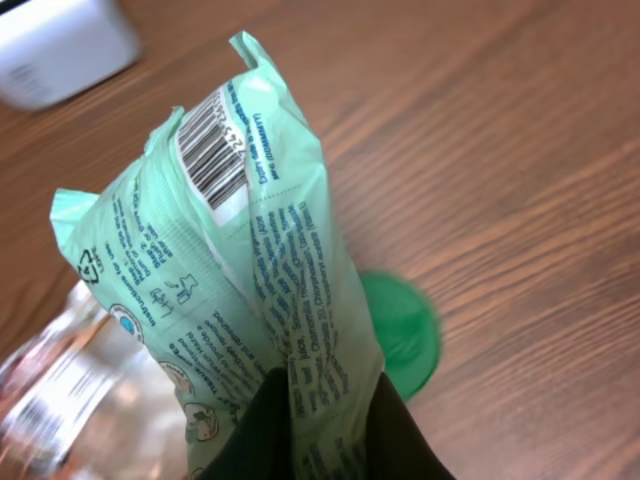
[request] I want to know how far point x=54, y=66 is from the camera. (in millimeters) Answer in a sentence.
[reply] The range from the camera to point x=54, y=66 is 279 mm.
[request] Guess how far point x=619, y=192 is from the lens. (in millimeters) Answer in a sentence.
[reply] Point x=619, y=192 has a depth from the camera of 291 mm.
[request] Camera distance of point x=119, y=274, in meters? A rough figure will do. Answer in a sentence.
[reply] The range from the camera to point x=119, y=274 is 0.10 m.
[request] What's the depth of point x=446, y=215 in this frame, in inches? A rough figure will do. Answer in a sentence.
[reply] From the viewpoint of this photo, point x=446, y=215 is 12 in away.
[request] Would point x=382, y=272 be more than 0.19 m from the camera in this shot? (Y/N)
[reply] Y
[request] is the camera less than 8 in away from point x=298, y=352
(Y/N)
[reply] Y
